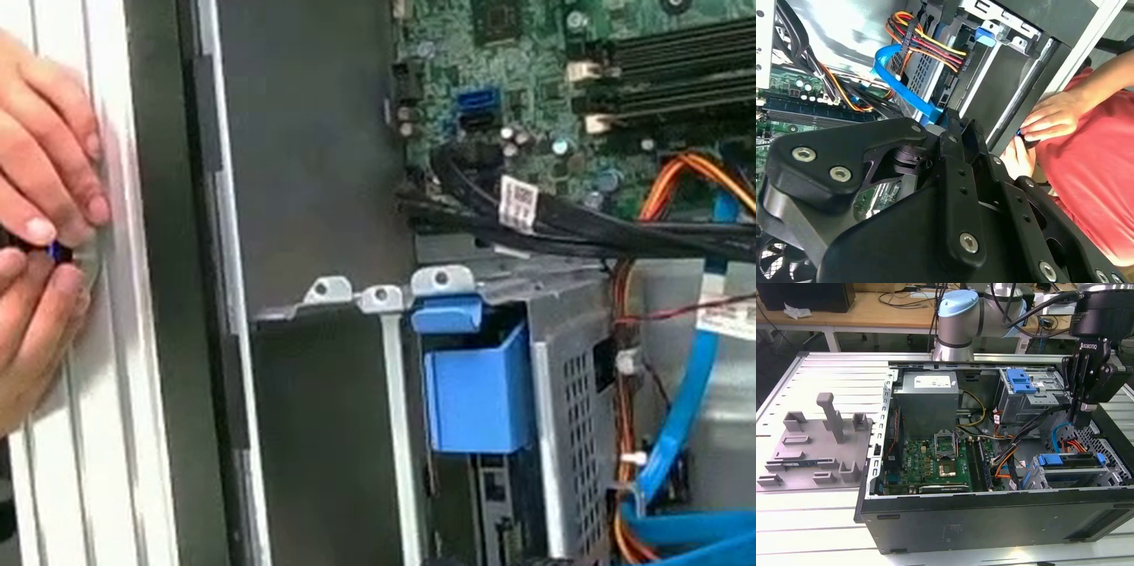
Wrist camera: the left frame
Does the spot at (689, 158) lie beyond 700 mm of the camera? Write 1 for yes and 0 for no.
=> 0
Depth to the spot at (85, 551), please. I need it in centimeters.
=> 52 cm
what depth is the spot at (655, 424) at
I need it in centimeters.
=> 31 cm
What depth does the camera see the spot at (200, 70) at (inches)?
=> 10 in
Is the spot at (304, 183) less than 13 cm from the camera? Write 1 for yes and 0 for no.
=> 0
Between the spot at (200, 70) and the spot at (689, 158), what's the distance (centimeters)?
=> 17 cm
